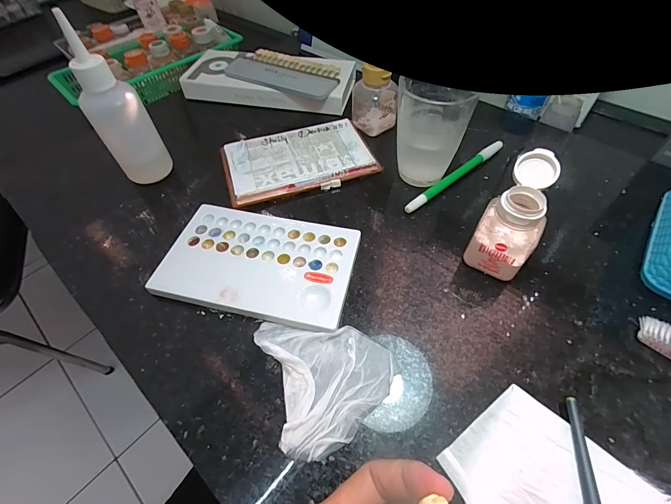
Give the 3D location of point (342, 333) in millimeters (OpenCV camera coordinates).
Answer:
(5, 59, 240)

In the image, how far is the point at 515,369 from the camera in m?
0.22

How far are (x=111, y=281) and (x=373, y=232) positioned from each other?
221 mm

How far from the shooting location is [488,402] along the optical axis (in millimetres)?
211

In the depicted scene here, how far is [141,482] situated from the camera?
884mm

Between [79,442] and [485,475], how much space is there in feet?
4.79

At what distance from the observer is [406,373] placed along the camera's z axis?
22.4 centimetres

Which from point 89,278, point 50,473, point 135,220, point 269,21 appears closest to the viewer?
point 89,278

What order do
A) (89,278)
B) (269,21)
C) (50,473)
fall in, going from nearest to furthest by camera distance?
(89,278), (269,21), (50,473)

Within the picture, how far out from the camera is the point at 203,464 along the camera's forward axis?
196 mm

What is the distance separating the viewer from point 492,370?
0.22m

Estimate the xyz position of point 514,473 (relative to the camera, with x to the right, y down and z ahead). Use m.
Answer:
(0.101, 0.125, 0.186)

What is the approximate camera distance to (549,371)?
0.22 metres

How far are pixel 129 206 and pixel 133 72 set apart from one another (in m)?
0.34

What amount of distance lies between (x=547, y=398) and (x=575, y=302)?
8.2 centimetres

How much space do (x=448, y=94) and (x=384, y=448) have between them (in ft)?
0.94

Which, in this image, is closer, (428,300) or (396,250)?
(428,300)

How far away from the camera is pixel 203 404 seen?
21.6cm

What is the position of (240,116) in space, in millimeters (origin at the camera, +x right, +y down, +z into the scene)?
(-119, -169, 412)

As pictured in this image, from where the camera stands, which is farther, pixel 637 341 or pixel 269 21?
pixel 269 21

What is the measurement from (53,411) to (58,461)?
19.1cm

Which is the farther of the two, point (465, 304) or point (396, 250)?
point (396, 250)

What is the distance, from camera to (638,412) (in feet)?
0.67
